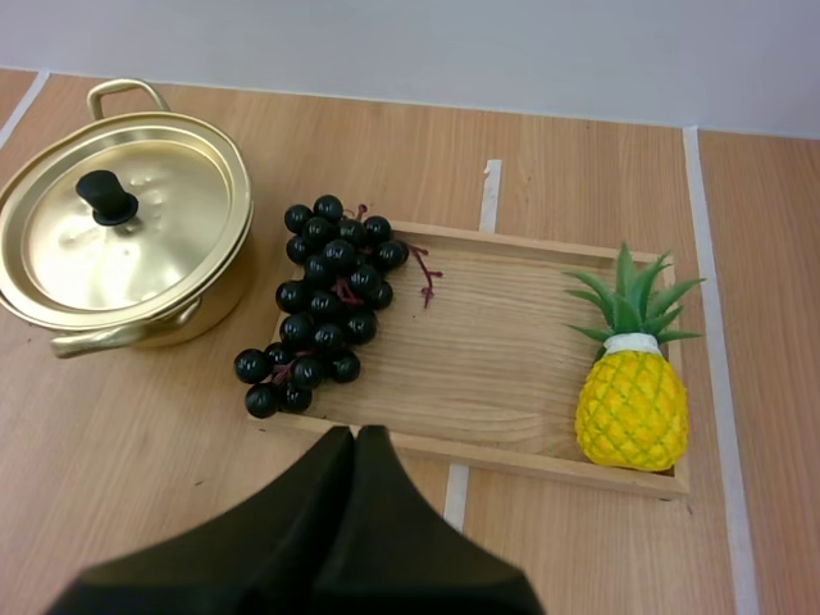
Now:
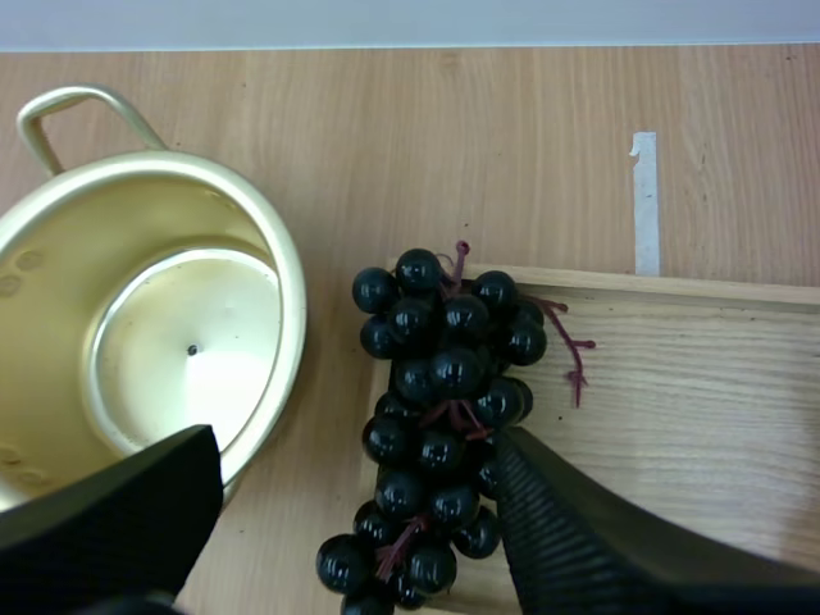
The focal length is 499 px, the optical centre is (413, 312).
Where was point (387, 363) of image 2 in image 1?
[303, 270]
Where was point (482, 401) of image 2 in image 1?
[353, 277]
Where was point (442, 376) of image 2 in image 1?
[329, 255]
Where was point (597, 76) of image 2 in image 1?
[469, 125]
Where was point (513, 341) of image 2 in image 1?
[381, 253]
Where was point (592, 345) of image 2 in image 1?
[440, 274]
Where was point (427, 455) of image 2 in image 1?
[315, 304]
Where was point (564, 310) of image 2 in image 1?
[425, 253]
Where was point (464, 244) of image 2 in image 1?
[364, 206]
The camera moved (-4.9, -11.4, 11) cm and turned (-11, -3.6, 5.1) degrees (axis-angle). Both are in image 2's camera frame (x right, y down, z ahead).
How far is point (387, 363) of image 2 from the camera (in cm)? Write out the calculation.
In image 1: (303, 270)
Lens distortion: small
Corrected for the turn = (303, 270) rotated by (11, 3.6, -5.1) degrees = (325, 181)
Shift in y = 181 − 363 = -182 px
Pixels from centre = 181 − 312 = -131 px
Depth = (focal length × move down − pixels from centre × move ahead) ÷ shift = (499 × (-11.4) − (-131) × 11) ÷ (-182) = (-5688.6 − (-1441)) ÷ (-182) = -4247.6 ÷ (-182) = 23.3 cm
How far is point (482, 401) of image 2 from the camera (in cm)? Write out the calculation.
In image 1: (353, 277)
Lens distortion: small
Corrected for the turn = (353, 277) rotated by (11, 3.6, -5.1) degrees = (376, 183)
Shift in y = 183 − 401 = -218 px
Pixels from centre = 183 − 312 = -129 px
Depth = (focal length × move down − pixels from centre × move ahead) ÷ shift = (499 × (-11.4) − (-129) × 11) ÷ (-218) = (-5688.6 − (-1419)) ÷ (-218) = -4269.6 ÷ (-218) = 19.6 cm
